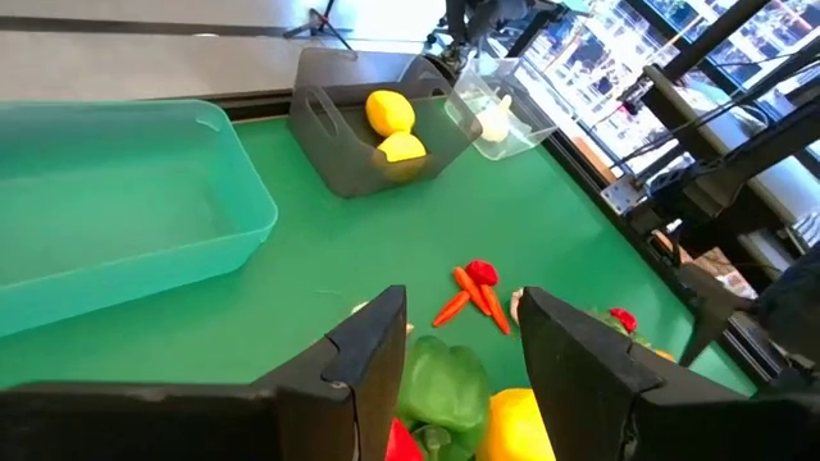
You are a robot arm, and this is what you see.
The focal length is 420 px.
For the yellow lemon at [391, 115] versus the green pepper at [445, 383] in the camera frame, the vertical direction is up.
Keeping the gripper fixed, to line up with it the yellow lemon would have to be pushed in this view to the right.
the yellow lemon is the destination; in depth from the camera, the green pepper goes farther
